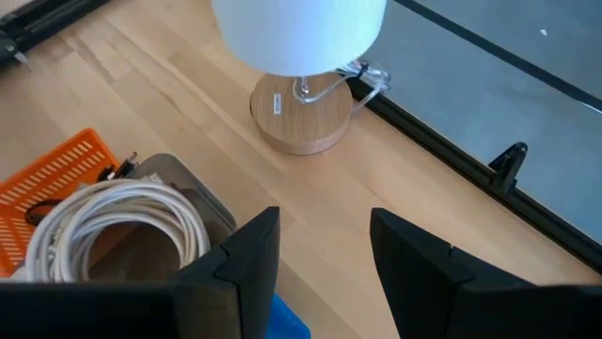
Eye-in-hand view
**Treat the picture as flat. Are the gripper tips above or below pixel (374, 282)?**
above

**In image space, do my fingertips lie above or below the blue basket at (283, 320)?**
above

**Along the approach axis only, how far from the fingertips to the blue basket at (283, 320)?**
0.130 metres

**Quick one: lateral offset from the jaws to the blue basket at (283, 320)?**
left by 0.027 metres

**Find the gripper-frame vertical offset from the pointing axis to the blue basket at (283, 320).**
down by 0.188 metres

